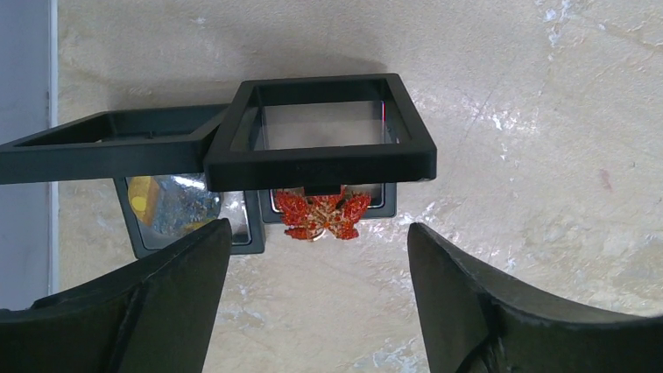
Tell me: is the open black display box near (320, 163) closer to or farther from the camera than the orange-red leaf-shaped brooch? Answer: Closer.
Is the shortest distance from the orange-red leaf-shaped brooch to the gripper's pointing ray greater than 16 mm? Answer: Yes.
